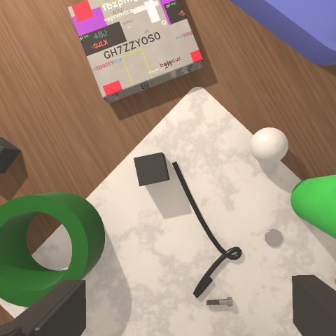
Q1. camera to the bolt at (220, 301) distance pls
In millimeters, please. A rough figure will do.
A1. Around 262 mm.

Q2. I'd like to know the distance between the ball at (269, 146) and the coin at (273, 237). In millimeters, please. A rough figure will do.
A2. Around 111 mm.

Q3. quick q: the ball at (269, 146) farther from cam than the point at (187, 88)?
A3. No.

Q4. Do you think the block at (151, 168) or the point at (41, 217) is closer to the camera?
A4. The block at (151, 168).

Q5. how far away is the point at (2, 171) from the camera in this shot
In millimeters, please. A rough figure will do.
A5. Around 287 mm.

Q6. Give me the depth of the coin at (273, 237). In millimeters, please. A rough figure will do.
A6. Around 265 mm.

